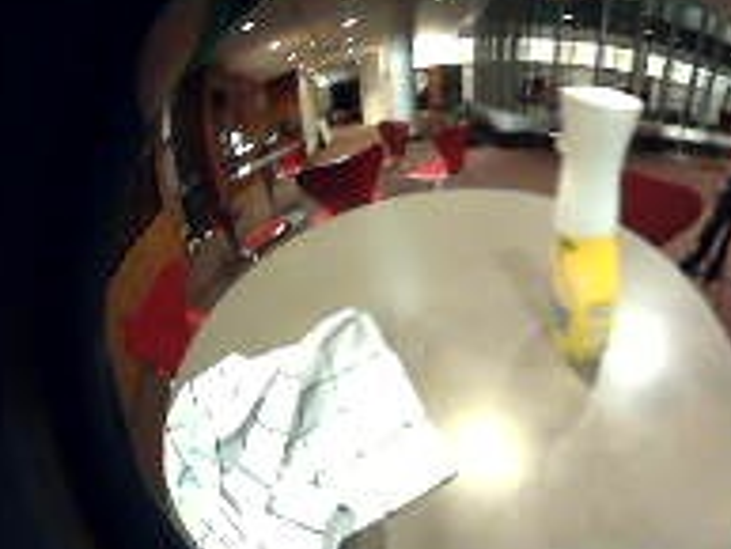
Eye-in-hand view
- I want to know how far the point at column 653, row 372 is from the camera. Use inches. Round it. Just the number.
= 8
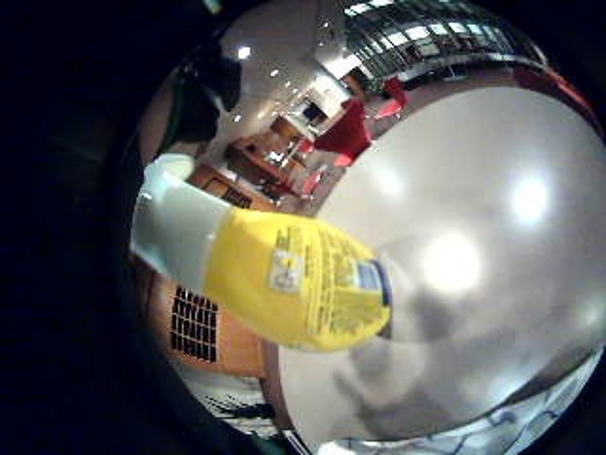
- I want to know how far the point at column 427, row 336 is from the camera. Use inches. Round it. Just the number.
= 5
